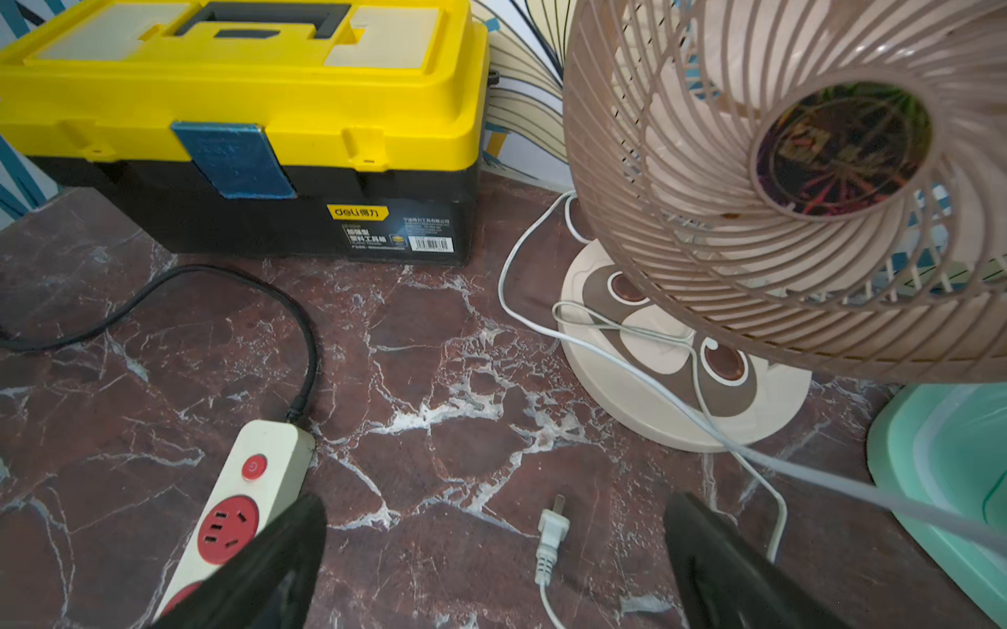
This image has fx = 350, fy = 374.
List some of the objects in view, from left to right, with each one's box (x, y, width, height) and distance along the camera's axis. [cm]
yellow black toolbox: [0, 0, 489, 264]; 24.8 cm
white power strip: [155, 420, 160, 198]; 25.1 cm
white power plug: [534, 495, 36, 134]; 23.5 cm
beige electric fan: [563, 0, 444, 450]; 13.7 cm

